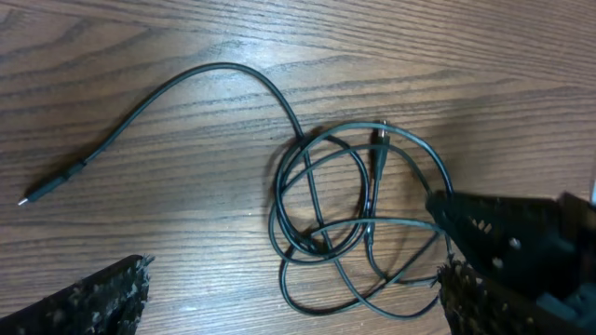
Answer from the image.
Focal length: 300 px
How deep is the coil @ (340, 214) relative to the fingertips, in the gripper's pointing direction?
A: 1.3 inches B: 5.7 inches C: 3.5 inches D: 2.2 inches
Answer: B
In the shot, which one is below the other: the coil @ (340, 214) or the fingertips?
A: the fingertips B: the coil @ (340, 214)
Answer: A
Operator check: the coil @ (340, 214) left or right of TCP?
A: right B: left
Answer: A
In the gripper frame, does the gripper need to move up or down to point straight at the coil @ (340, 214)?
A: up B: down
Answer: B
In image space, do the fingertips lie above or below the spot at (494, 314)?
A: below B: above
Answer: B
